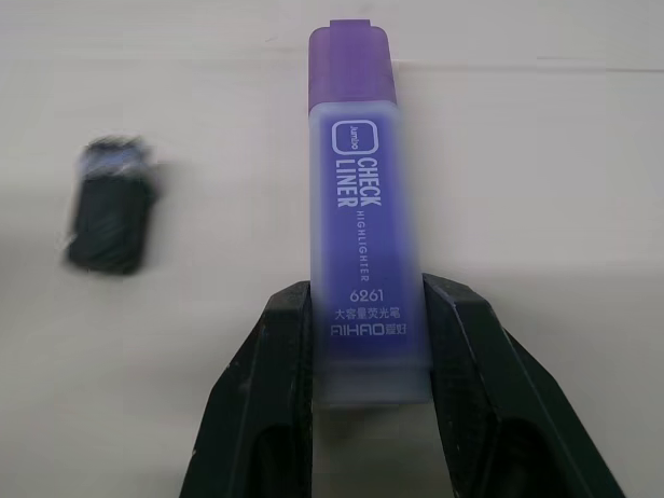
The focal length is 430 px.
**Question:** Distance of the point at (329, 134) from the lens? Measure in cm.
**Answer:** 10.2 centimeters.

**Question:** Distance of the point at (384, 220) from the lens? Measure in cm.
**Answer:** 9.3 centimeters.

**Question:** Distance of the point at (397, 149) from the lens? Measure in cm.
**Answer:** 10.3 centimeters.

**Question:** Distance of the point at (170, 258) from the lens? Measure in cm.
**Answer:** 11.4 centimeters.

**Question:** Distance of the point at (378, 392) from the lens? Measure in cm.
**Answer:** 8.2 centimeters.

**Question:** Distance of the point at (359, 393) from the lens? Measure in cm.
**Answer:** 8.2 centimeters.

